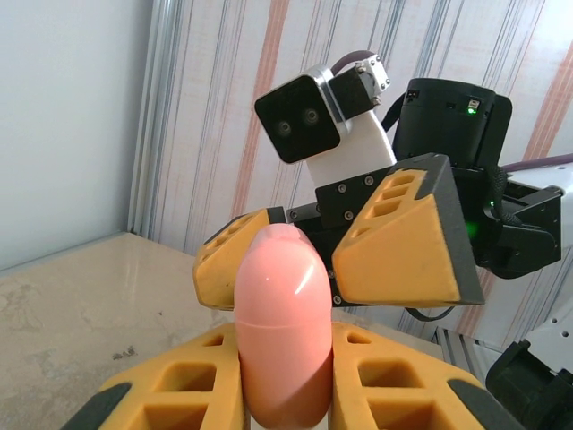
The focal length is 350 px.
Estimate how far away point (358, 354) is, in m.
0.07
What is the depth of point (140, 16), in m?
0.77
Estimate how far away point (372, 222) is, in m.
0.11
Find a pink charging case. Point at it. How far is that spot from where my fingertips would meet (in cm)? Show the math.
Where the fingertips would meet: at (285, 340), depth ≈ 9.4 cm
Pink charging case: at (282, 327), depth ≈ 6.7 cm
Ahead = object depth - fingertip depth = 6.7 - 9.4 = -2.7 cm
Right of the fingertips ≈ -0.1 cm
Down from the fingertips ≈ -1.2 cm
Total distance = √(ahead² + right² + down²) = √((-2.7)² + (-0.1)² + (-1.2)²) = 3.0 cm
